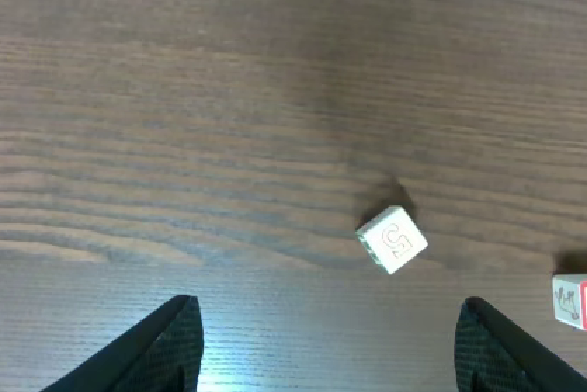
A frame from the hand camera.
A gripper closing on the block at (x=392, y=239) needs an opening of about 0.033 meters.
